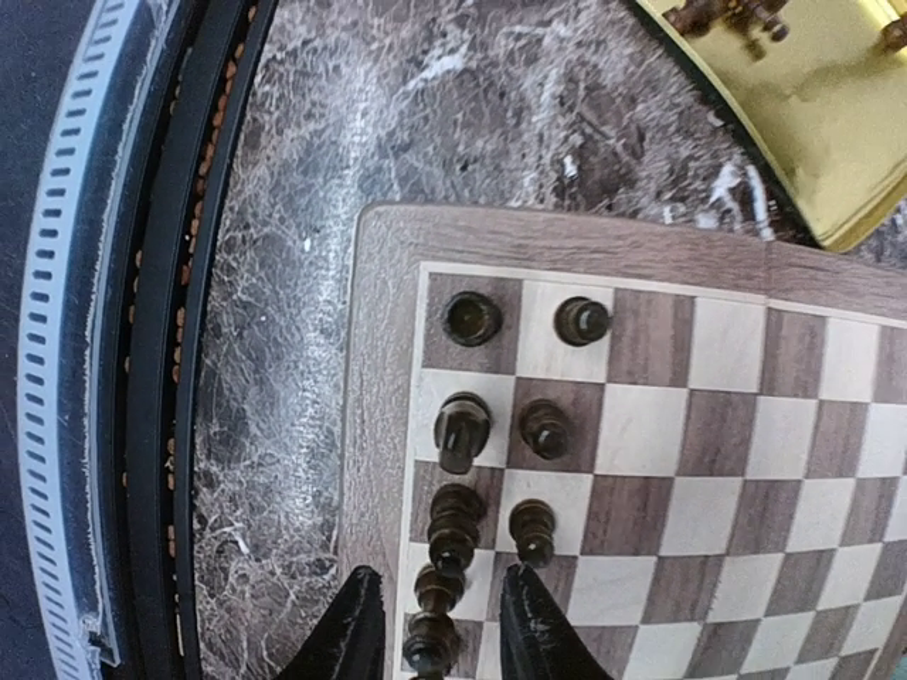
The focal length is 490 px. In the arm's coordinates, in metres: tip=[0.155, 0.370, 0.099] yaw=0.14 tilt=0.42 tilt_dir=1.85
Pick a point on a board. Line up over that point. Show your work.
Board: at (726, 495)
Going straight down, the gripper lands at: (451, 519)
Offset right in the image ≈ 0.097 m
Offset up in the image ≈ -0.006 m, after correcting for the viewing angle (in raw pixels, the point is above the landing spot)
Image right, in the arm's axes = (cos(yaw), sin(yaw)) = (cos(0.14), sin(0.14)) = (0.990, 0.140)
Image up, in the arm's axes = (-sin(yaw), cos(yaw)) = (-0.140, 0.990)
Move = offset right × image right + offset up × image up = 0.097 × (0.990, 0.140) + (-0.006) × (-0.140, 0.990) = (0.097, 0.008) m
Goal = tip + move = (0.155, 0.370) + (0.097, 0.008) = (0.252, 0.378) m
Distance to move = √(0.097² + 0.008²) = 0.097 m
Lined up already (within 0.02 m)? 0.097 ≥ 0.02, so no
